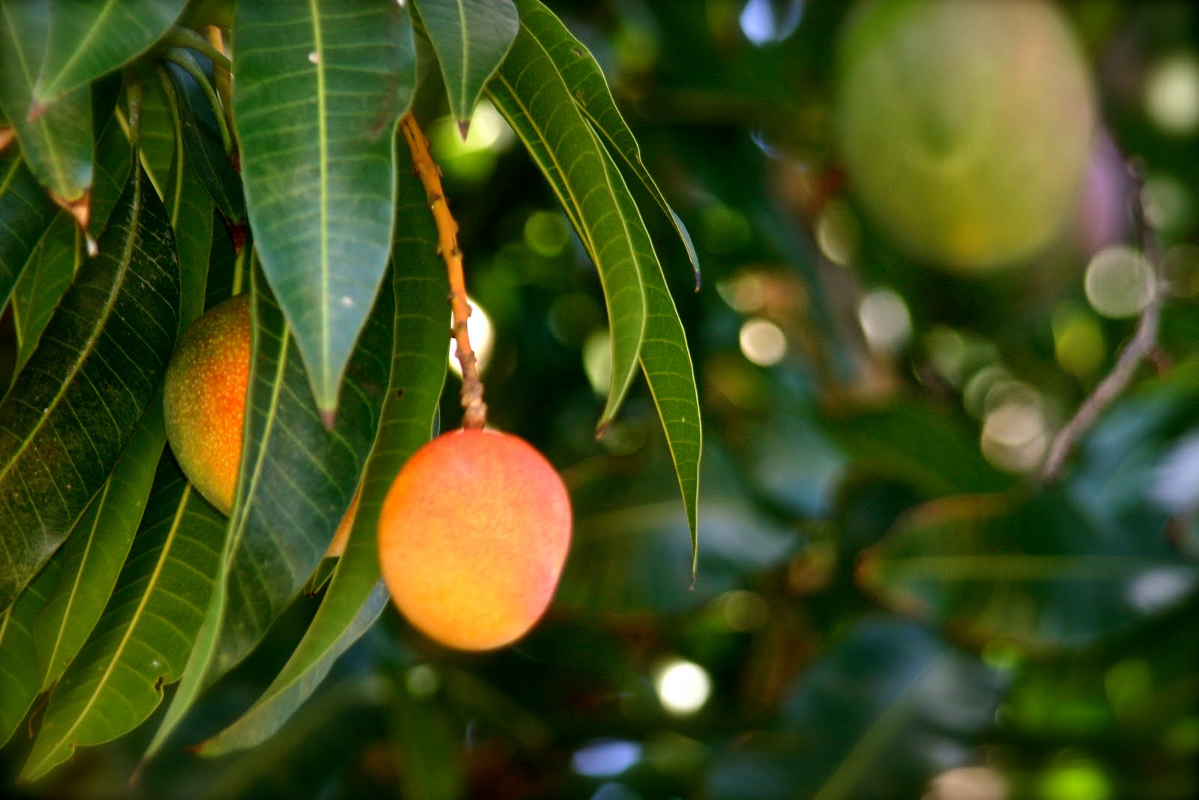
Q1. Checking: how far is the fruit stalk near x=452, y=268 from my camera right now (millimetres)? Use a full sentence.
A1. The fruit stalk near x=452, y=268 sits 607 millimetres from the camera.

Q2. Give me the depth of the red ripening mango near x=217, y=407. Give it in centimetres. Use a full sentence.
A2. The depth of the red ripening mango near x=217, y=407 is 61.8 centimetres.

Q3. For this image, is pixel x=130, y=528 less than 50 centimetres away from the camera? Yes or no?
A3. no

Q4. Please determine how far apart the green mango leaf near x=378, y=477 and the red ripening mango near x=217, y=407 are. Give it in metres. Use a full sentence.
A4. The segment joining the green mango leaf near x=378, y=477 and the red ripening mango near x=217, y=407 has a length of 0.060 metres.

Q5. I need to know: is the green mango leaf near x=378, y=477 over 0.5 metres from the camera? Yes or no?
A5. yes

